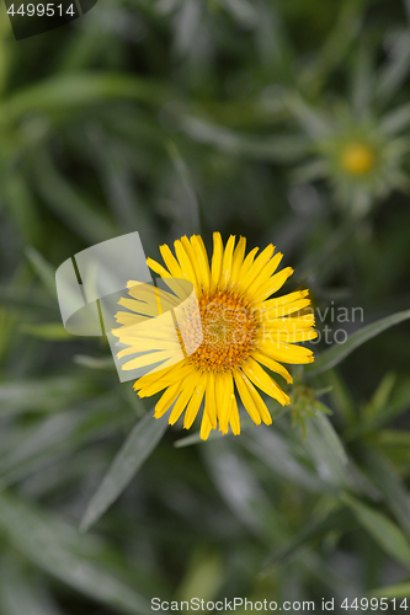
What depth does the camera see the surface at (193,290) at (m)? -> 0.111 metres
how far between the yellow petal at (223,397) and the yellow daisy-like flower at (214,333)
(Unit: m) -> 0.010 metres
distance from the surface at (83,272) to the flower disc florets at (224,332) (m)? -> 0.047 metres
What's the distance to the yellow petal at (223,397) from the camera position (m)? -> 0.110 metres
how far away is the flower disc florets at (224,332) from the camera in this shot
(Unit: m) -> 0.111 metres
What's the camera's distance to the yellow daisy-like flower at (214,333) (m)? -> 0.111 metres
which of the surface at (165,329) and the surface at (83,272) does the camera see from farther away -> the surface at (83,272)
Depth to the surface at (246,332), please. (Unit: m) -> 0.111 metres
